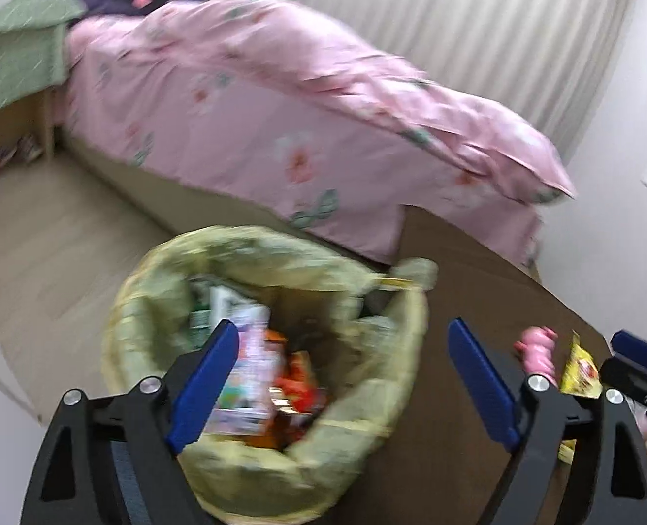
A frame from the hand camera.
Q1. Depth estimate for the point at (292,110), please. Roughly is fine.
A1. approximately 530 millimetres

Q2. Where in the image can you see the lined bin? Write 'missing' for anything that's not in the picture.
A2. (266,365)

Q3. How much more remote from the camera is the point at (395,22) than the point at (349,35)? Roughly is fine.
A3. approximately 1126 millimetres

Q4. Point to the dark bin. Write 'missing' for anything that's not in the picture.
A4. missing

